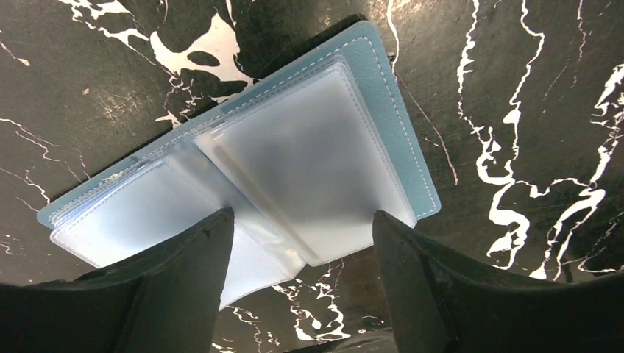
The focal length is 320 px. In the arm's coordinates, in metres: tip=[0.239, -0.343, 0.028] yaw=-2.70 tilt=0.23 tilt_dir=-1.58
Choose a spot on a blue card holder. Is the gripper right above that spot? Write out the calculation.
Blue card holder: pixel (302, 154)
Spot straight below the gripper: (301, 217)
Gap right in the image ≈ 0.001 m
Gap up in the image ≈ 0.035 m
Image right, in the arm's axes = (cos(yaw), sin(yaw)) = (cos(-2.70), sin(-2.70)) = (-0.904, -0.427)
Image up, in the arm's axes = (-sin(yaw), cos(yaw)) = (0.427, -0.904)
Move = gap right · image right + gap up · image up = 0.001 · (-0.904, -0.427) + 0.035 · (0.427, -0.904) = (0.014, -0.032) m
Target = tip + move = (0.239, -0.343) + (0.014, -0.032) = (0.253, -0.375) m
Length of the move = √(0.014² + (-0.032)²) = 0.035 m
Lined up (within 0.02 m)? 0.035 ≥ 0.02, so no
